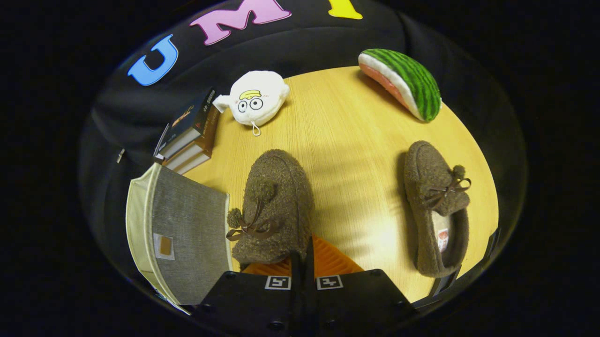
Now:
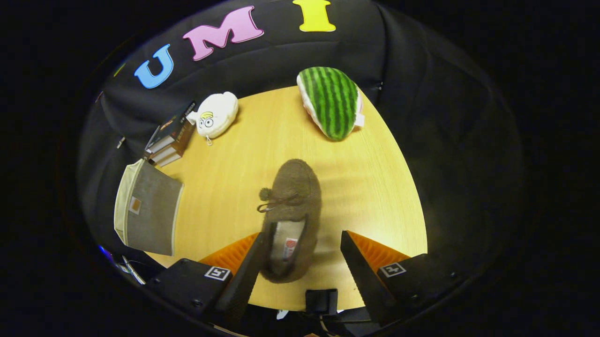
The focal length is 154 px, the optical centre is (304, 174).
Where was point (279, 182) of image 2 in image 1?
[430, 168]
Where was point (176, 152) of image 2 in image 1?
[203, 152]
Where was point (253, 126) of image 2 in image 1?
[316, 107]
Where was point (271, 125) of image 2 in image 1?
[343, 105]
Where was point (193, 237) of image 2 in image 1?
hidden
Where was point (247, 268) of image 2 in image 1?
on the gripper
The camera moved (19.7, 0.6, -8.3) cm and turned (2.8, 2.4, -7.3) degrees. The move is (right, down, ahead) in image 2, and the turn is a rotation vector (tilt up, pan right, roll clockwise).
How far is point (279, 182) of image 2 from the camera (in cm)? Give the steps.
Match in image 1: (430, 168)
Lens distortion: too large to triangulate
Depth ~ 24.0 cm
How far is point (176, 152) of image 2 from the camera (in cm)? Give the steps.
Match in image 1: (203, 152)
Lens distortion: too large to triangulate
Depth ~ 41.5 cm
